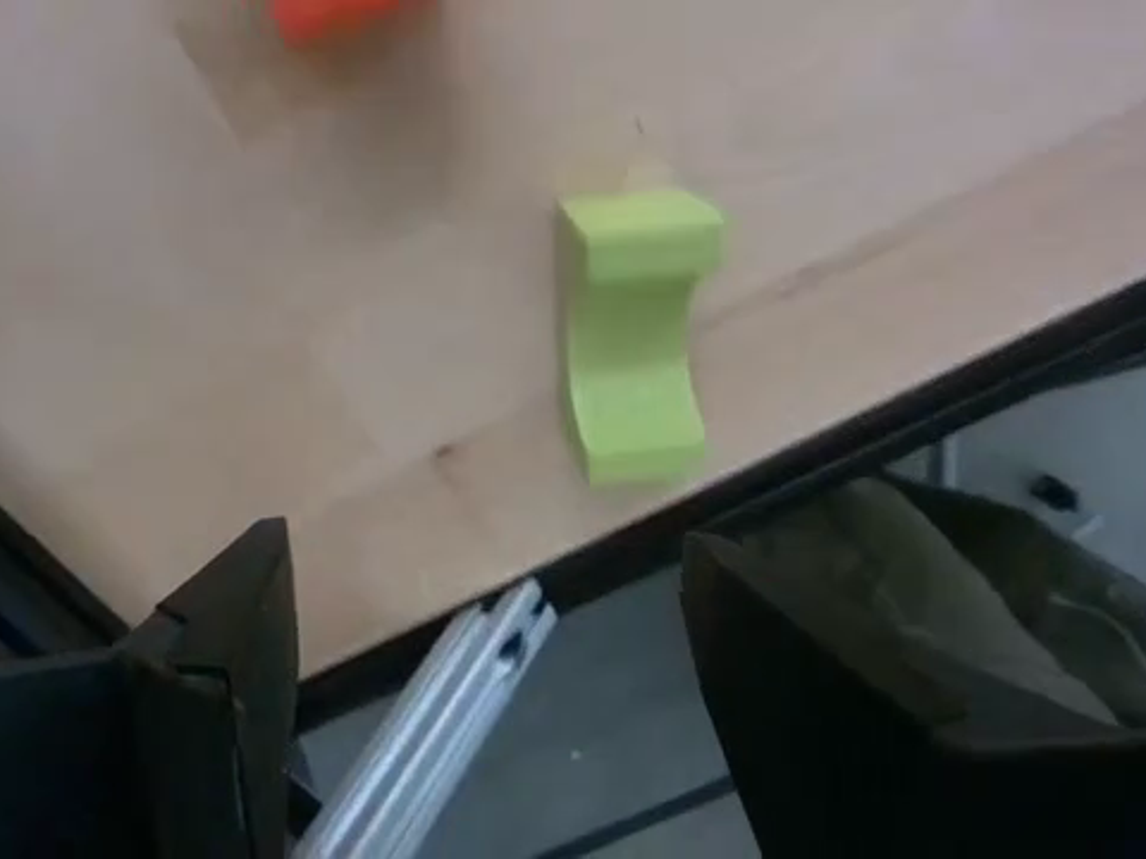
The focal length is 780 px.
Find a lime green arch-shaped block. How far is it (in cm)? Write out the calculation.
Pixel: (633, 335)
Endpoints: (639, 184), (639, 483)
Span in the image = 483 - 184 = 299 px
Actual span ≈ 6.9 cm
Distance = focal length · actual span / span in the image = 780 · 6.9 / 299 = 18.0 cm
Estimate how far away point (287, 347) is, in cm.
17.7
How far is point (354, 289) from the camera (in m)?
0.172
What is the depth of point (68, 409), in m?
0.177
